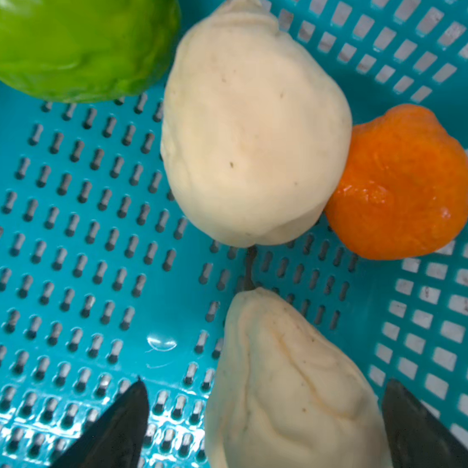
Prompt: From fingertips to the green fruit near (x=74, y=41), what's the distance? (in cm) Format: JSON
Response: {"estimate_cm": 11.9}

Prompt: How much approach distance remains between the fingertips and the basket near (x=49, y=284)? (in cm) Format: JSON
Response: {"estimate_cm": 4.5}

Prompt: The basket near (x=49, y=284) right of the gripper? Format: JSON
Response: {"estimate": false}

